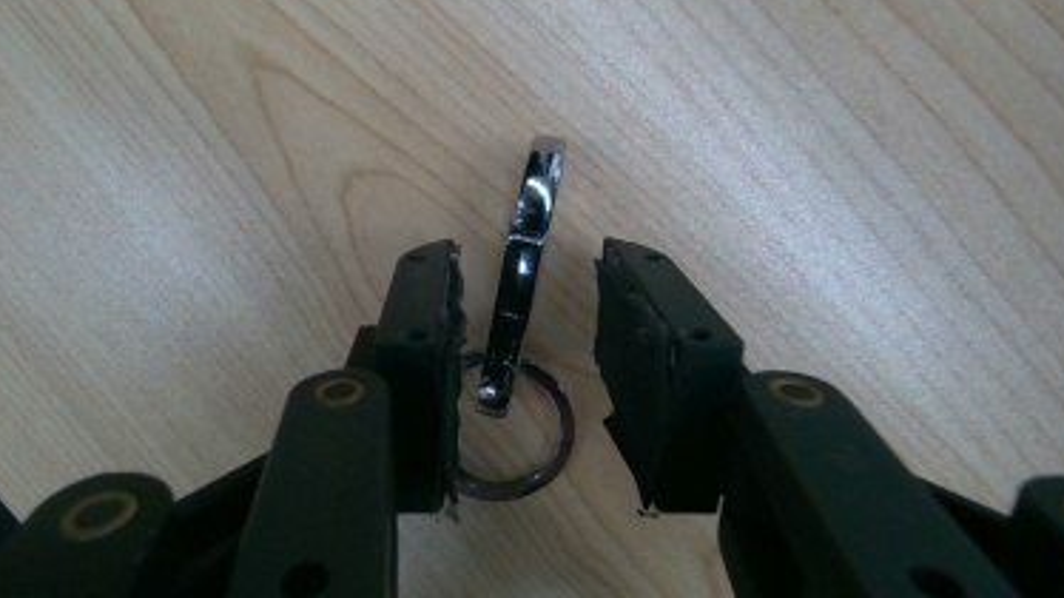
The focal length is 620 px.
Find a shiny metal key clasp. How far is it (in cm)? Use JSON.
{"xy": [524, 249], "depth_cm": 9.6}
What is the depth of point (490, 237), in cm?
11.6
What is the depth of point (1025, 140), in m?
0.109
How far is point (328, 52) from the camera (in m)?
0.117
